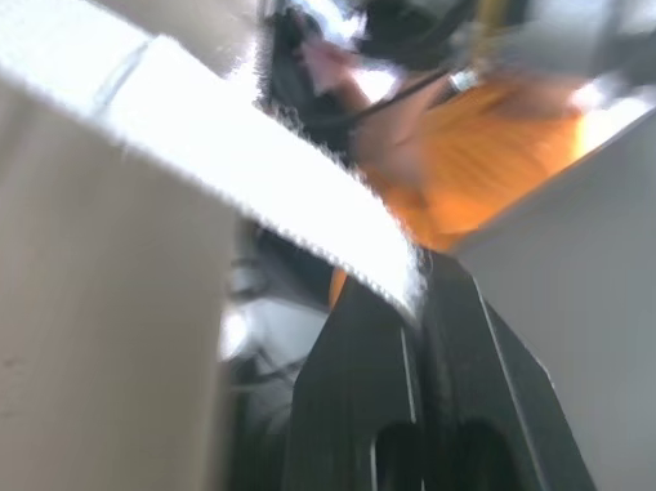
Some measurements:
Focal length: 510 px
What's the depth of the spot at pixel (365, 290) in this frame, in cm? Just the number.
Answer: 7.2
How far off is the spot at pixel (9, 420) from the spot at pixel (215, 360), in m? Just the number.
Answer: 0.064
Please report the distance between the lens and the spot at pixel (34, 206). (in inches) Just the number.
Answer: 5.4
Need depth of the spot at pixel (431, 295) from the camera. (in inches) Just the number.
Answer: 2.8
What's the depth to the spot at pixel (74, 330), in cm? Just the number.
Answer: 13.1
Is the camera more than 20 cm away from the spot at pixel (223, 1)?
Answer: yes
